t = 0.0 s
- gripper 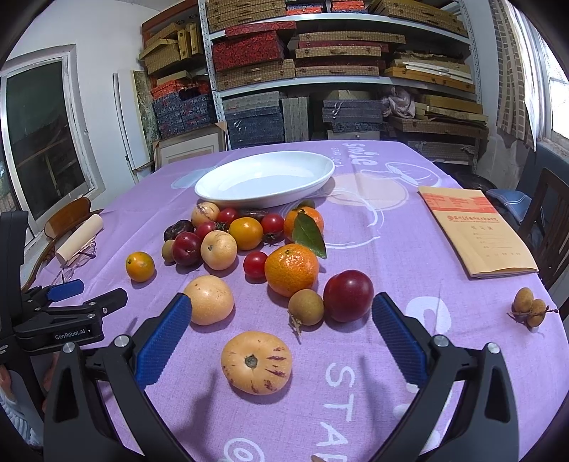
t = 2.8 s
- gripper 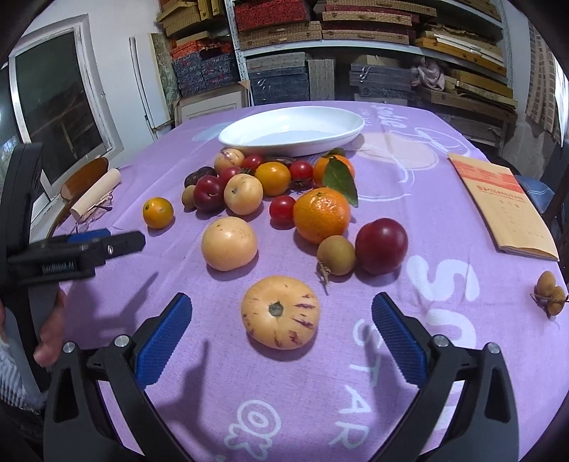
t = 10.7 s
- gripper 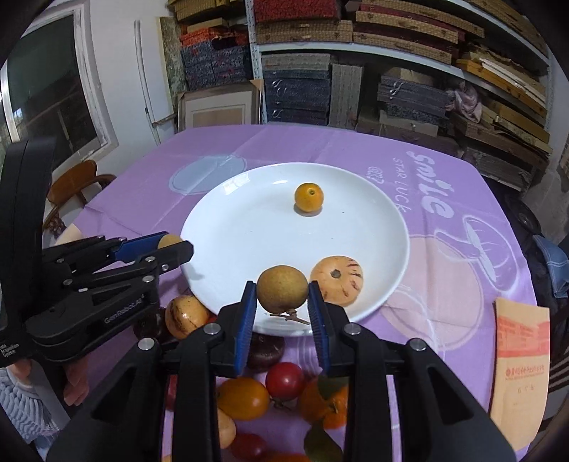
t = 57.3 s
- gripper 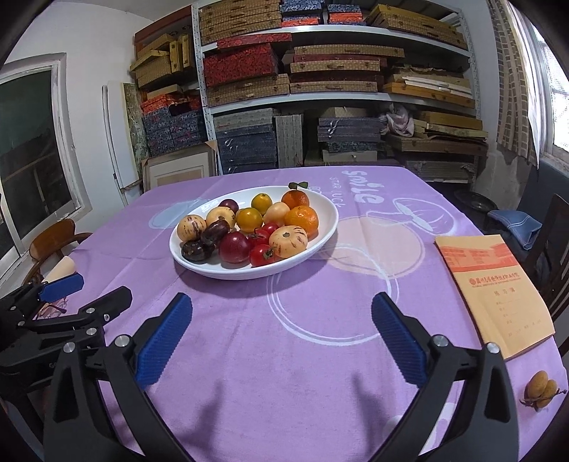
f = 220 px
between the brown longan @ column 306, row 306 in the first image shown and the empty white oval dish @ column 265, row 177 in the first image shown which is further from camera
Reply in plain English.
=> The empty white oval dish sits farther back.
